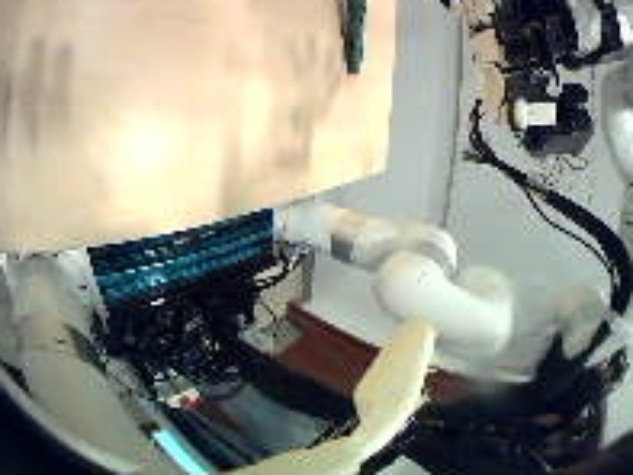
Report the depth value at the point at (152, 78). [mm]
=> 195 mm
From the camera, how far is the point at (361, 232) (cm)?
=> 42.2 cm
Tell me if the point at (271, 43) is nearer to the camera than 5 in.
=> no
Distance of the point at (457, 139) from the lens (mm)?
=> 921 mm
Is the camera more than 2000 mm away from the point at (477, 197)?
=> no
